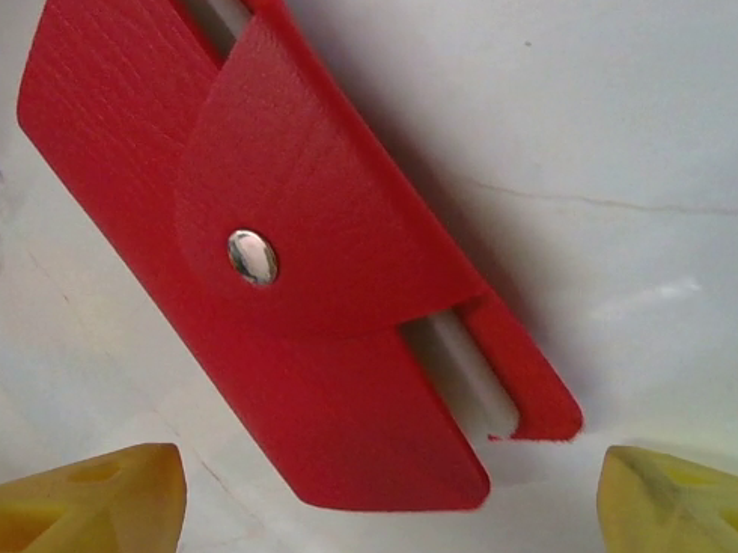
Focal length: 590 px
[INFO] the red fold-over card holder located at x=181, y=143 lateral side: left
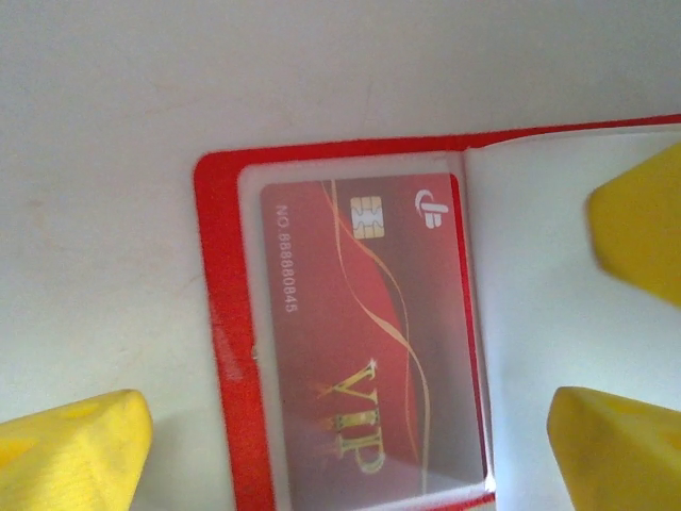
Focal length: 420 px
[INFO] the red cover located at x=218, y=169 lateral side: left
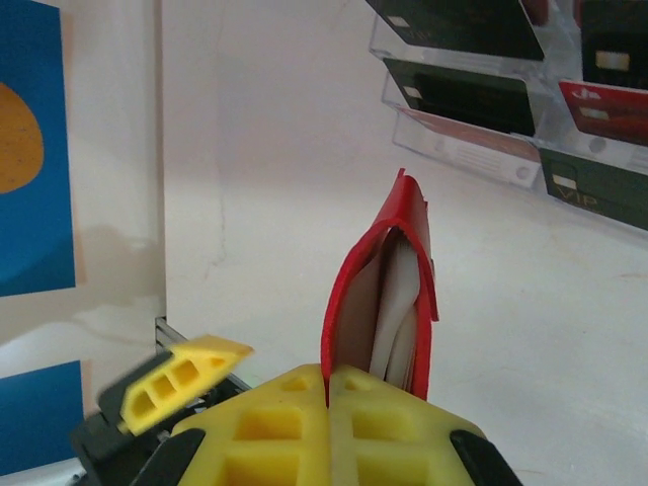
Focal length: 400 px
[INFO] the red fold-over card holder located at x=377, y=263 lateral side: right
